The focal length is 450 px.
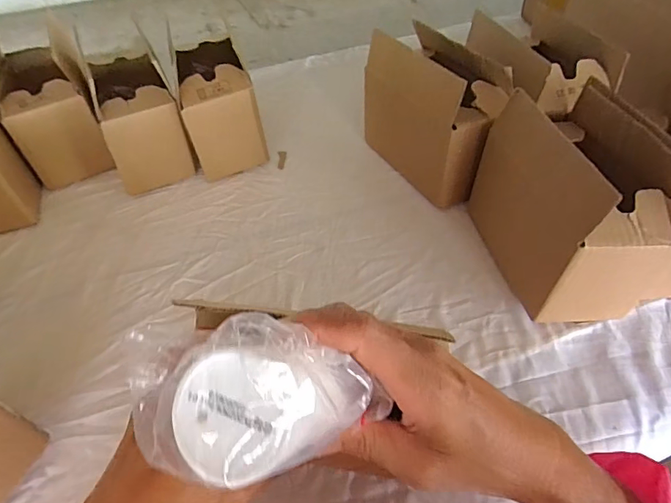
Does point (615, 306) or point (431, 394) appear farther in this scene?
point (615, 306)

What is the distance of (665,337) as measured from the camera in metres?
0.453

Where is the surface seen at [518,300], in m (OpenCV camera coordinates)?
(0.191, 0.051, 0.472)

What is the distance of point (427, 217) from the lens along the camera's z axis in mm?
565

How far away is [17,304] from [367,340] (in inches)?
18.48

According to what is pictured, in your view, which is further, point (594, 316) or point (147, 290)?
point (147, 290)

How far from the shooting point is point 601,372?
432mm

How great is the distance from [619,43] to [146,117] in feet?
2.161

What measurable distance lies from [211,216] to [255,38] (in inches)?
91.32

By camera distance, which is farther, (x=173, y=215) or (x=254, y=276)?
(x=173, y=215)

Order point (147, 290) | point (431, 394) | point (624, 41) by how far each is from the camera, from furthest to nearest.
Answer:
point (624, 41), point (147, 290), point (431, 394)

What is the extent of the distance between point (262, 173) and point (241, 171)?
30 millimetres

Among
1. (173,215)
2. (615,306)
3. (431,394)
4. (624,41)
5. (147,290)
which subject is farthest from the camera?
(624,41)

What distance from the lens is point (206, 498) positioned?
0.722 feet

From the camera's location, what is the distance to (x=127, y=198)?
1.957 feet

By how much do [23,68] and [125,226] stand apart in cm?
30.3

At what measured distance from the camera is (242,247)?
0.535 metres

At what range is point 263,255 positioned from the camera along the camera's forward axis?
1.723 feet

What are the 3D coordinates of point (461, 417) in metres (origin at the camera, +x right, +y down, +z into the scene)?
(0.054, 0.071, 0.194)

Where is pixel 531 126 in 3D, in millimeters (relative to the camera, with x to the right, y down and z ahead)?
(176, -112, 406)

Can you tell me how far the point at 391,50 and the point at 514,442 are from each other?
458 millimetres

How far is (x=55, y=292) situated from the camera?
501 millimetres

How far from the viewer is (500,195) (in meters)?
0.467
